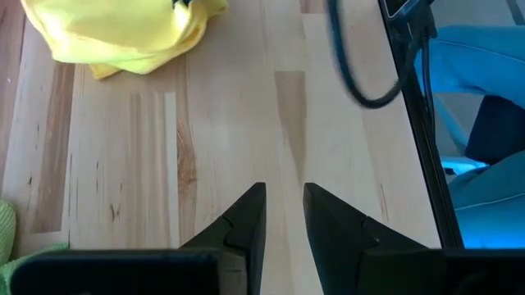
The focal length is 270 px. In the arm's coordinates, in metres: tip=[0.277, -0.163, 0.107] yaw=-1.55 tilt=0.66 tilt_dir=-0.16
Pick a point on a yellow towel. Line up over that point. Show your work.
Yellow towel: pixel (117, 35)
Spot straight below the gripper: (258, 214)
Offset right in the picture ≈ -0.117 m
Offset up in the picture ≈ 0.135 m
Picture right, in the arm's axes = (cos(yaw), sin(yaw)) = (cos(-1.55), sin(-1.55)) = (0.021, -1.000)
Picture up, in the arm's axes = (-sin(yaw), cos(yaw)) = (1.000, 0.021)
Move = offset right × picture right + offset up × picture up = -0.117 × (0.021, -1.000) + 0.135 × (1.000, 0.021) = (0.133, 0.120) m
Goal = tip + move = (0.277, -0.163) + (0.133, 0.120) = (0.410, -0.043) m
Length of the move = √(0.133² + 0.120²) = 0.179 m
Lined up already (within 0.02 m)? 0.179 ≥ 0.02, so no
